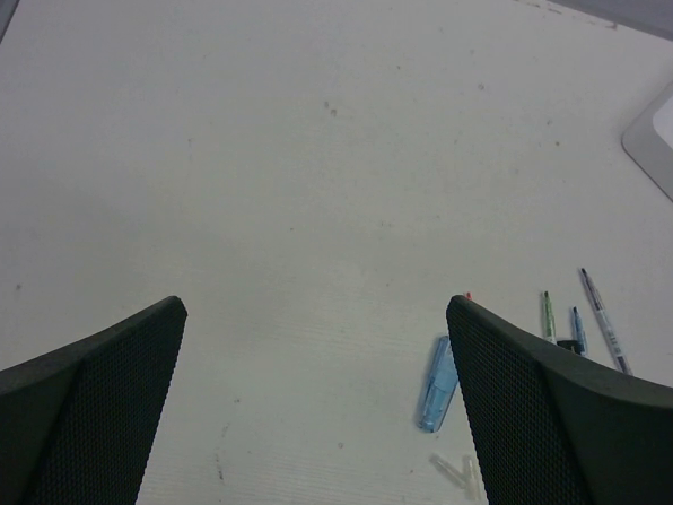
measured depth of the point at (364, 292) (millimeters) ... 403
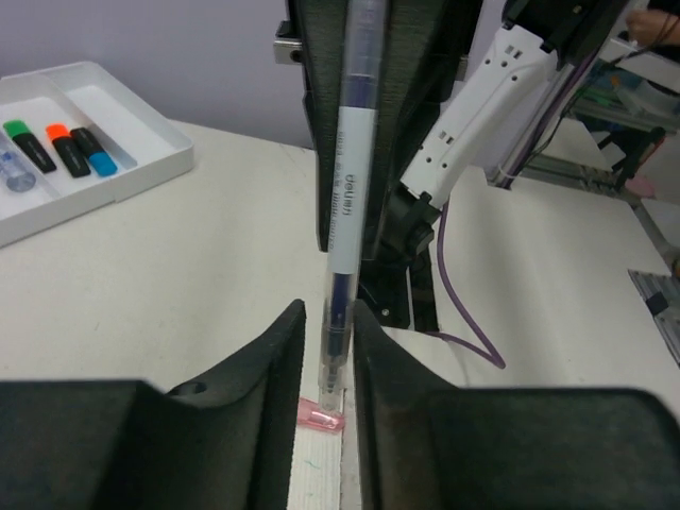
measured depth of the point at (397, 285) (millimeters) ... 558
